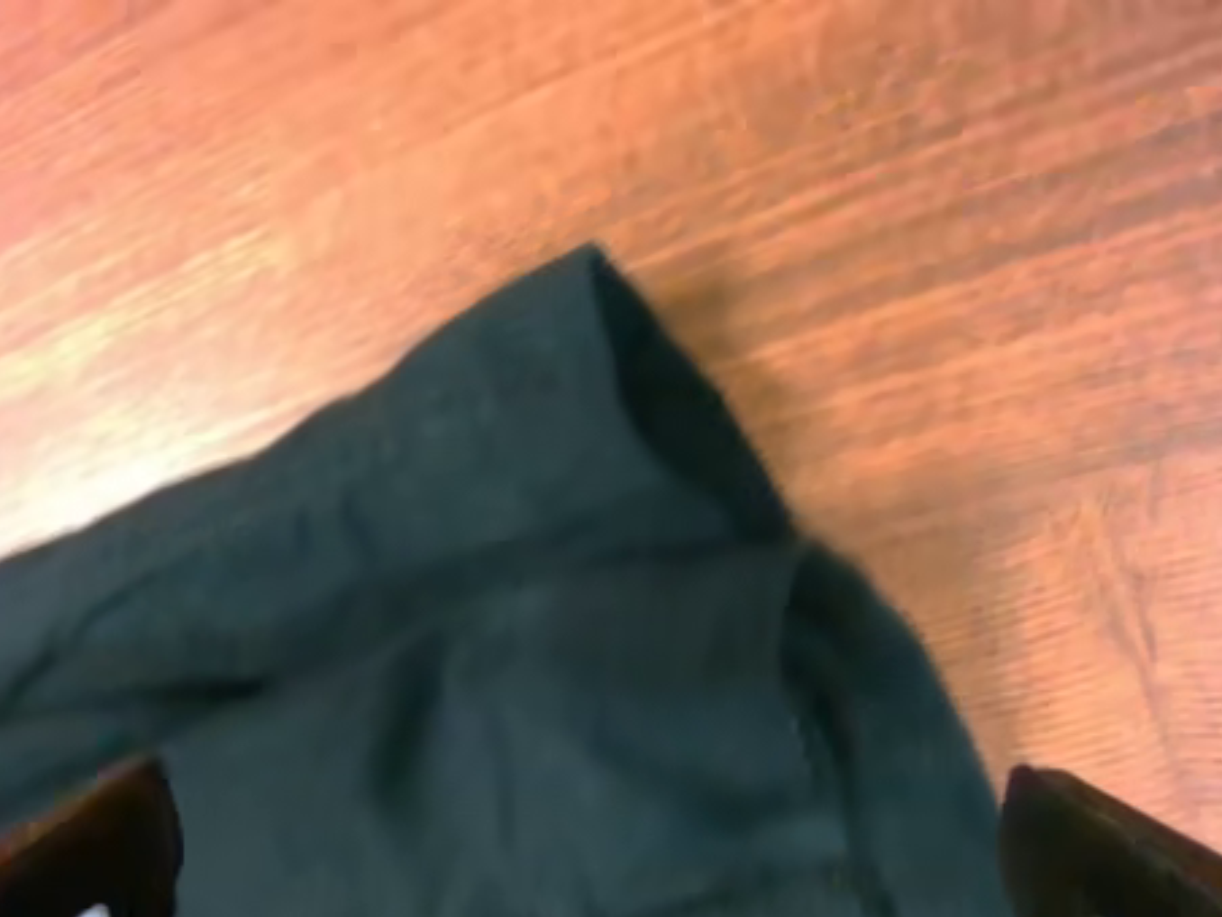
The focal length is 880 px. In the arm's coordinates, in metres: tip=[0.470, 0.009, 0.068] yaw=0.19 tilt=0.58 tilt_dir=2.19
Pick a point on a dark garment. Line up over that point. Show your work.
Dark garment: at (547, 720)
Where the gripper would land: (714, 701)
Offset right in the image ≈ -0.034 m
Offset up in the image ≈ -0.006 m
Image right, in the arm's axes = (cos(yaw), sin(yaw)) = (cos(0.19), sin(0.19)) = (0.982, 0.189)
Image up, in the arm's axes = (-sin(yaw), cos(yaw)) = (-0.189, 0.982)
Move = offset right × image right + offset up × image up = -0.034 × (0.982, 0.189) + (-0.006) × (-0.189, 0.982) = (-0.032, -0.012) m
New position = tip + move = (0.470, 0.009) + (-0.032, -0.012) = (0.438, -0.003) m
Distance to move = √((-0.032)² + (-0.012)²) = 0.034 m
Lined up to begin with (within 0.02 m)? 0.034 ≥ 0.02, so no
